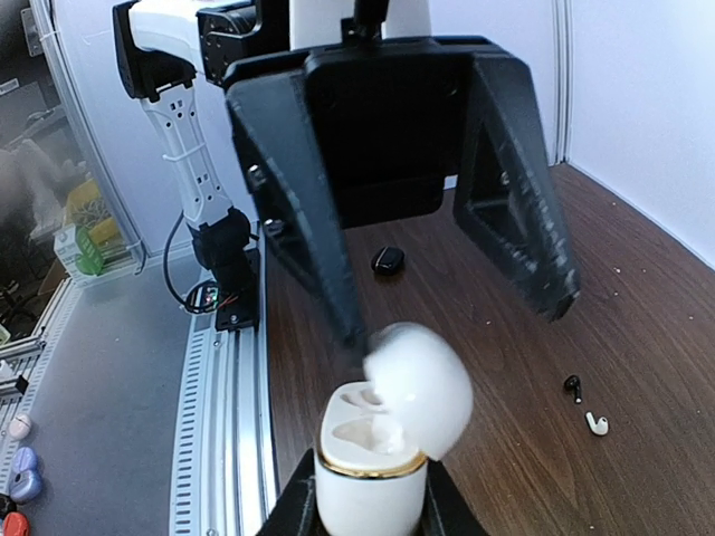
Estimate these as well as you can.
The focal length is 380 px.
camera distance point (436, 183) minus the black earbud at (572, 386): -8.6 inches.
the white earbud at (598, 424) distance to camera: 12.3 inches.
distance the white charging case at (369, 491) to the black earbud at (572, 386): 15.2 inches.
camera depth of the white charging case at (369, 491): 2.4 inches.
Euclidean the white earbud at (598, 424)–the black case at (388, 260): 14.6 inches.
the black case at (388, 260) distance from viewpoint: 22.5 inches.
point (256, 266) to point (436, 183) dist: 21.5 inches.
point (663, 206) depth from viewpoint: 21.8 inches.
